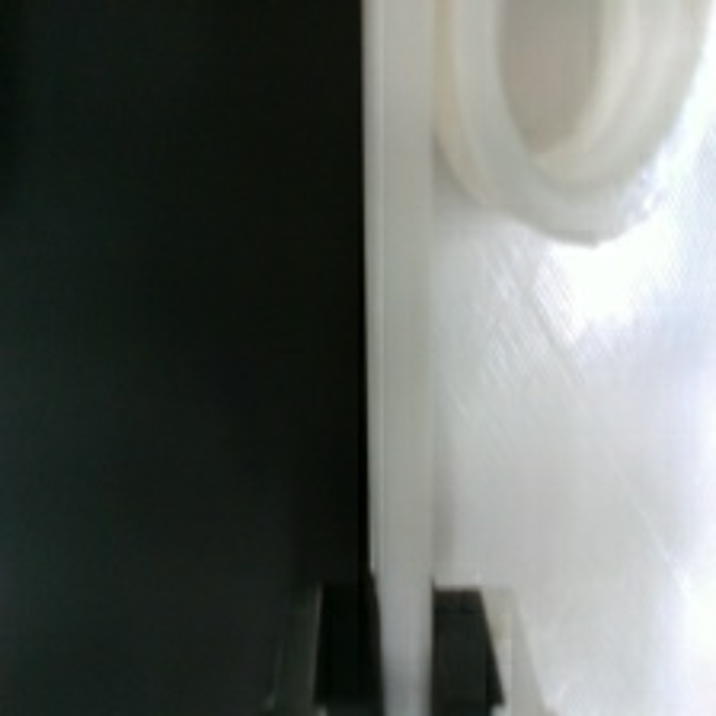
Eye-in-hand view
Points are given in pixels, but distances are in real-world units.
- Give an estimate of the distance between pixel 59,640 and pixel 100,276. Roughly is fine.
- 2 inches
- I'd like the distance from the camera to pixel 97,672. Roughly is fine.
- 4 inches
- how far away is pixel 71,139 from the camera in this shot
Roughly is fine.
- 4 inches
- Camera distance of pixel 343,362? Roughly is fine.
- 4 inches
